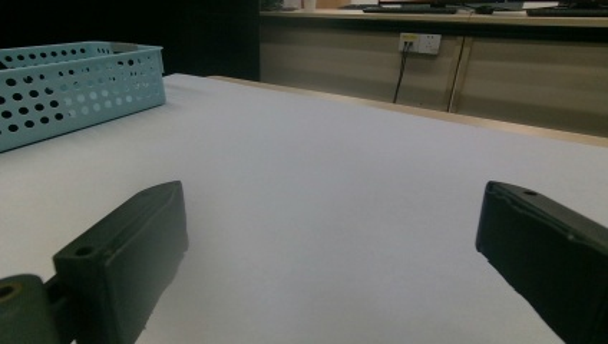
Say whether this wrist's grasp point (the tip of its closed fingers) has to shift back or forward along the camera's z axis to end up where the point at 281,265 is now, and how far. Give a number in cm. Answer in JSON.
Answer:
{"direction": "forward", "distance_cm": 8.1}

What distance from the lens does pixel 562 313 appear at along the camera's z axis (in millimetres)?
66

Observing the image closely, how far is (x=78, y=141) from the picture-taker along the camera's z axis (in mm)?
364

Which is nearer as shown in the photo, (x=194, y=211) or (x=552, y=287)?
(x=552, y=287)

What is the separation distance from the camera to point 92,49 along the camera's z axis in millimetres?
534

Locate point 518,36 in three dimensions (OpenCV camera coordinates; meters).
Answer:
(0.841, -0.532, 1.204)

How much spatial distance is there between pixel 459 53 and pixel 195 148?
4.420 ft

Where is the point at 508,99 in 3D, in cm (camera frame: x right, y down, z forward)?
(88.3, -31.4, 132.7)

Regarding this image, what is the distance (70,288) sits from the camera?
0.183 ft

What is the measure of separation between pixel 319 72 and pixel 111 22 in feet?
3.31

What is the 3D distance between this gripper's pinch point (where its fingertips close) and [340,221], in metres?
0.12

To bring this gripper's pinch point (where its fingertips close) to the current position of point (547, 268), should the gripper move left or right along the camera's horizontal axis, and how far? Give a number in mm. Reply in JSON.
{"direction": "right", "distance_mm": 46}

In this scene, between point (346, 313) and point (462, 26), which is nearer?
point (346, 313)

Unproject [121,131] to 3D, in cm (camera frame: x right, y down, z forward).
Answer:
(-22.9, -5.2, 39.0)

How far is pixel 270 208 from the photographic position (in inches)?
9.70

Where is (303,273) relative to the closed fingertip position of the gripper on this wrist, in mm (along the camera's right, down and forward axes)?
(-9, 53, 77)

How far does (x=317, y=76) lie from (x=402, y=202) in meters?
1.50

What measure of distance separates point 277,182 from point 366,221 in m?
0.09

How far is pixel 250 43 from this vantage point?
1386 millimetres

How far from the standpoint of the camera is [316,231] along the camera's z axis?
22.2 centimetres

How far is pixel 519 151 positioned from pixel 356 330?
0.29 metres

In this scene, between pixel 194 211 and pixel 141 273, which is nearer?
pixel 141 273

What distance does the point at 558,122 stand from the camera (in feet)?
4.21

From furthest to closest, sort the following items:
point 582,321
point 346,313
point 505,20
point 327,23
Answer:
point 327,23 → point 505,20 → point 346,313 → point 582,321

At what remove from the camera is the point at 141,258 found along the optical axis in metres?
0.07

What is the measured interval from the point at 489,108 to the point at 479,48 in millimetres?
265

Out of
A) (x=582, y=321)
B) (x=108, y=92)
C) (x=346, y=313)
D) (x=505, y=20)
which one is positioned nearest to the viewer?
(x=582, y=321)
